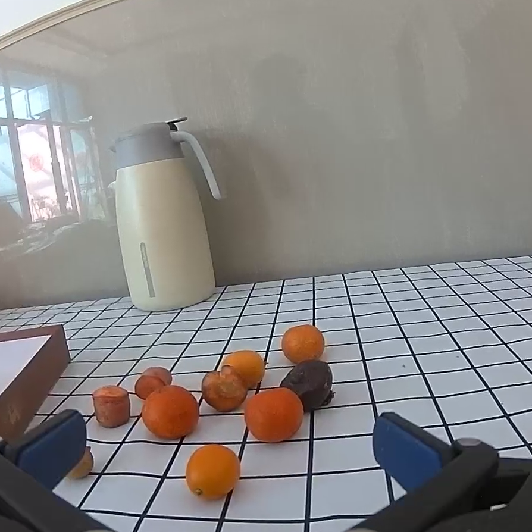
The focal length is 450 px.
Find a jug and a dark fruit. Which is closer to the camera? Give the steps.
Jug: pixel (164, 240), depth ≈ 61.5 cm
Dark fruit: pixel (309, 379), depth ≈ 32.0 cm
Depths: 32.0 < 61.5
Answer: dark fruit
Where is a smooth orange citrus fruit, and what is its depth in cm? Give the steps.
Pixel: (303, 342)
Endpoints: (281, 347), (324, 339)
Size in pixels = √((324 − 281)² + (347 − 339)²) = 44 px
Real size ≈ 4.0 cm
Distance from the camera = focal length × real size ÷ size in pixels = 450 × 4.0 ÷ 44 = 40.9 cm
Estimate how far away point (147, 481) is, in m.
0.272
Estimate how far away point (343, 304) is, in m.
0.556
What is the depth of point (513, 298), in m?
0.466
